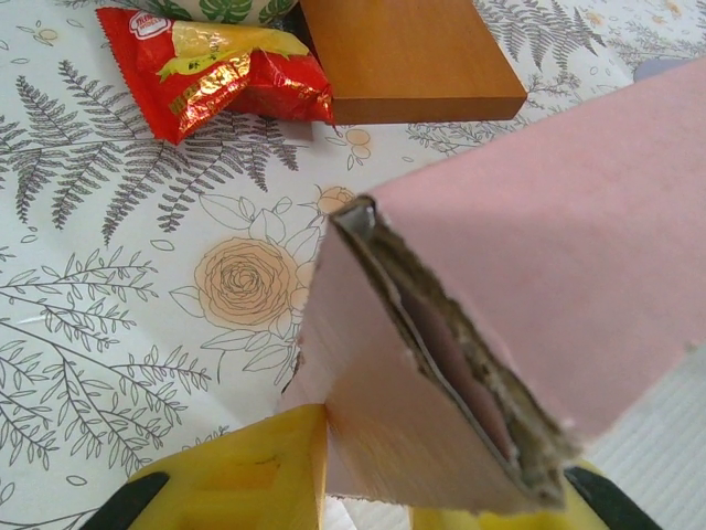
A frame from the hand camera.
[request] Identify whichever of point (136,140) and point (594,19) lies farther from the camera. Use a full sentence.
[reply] Ranking point (136,140) and point (594,19) by depth, the farther comes out as point (594,19).
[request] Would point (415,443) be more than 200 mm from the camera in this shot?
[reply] No.
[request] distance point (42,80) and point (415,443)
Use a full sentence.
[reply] distance from point (42,80) to point (415,443) is roughly 227 mm
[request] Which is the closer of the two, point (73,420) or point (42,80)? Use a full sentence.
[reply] Point (73,420) and point (42,80) differ in depth, and the closer of them is point (73,420).
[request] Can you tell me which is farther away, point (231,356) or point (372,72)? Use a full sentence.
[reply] Between point (231,356) and point (372,72), the one lying at greater depth is point (372,72).
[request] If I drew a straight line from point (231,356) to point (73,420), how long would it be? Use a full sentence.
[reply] Measured in 3D, the distance from point (231,356) to point (73,420) is 52 mm.
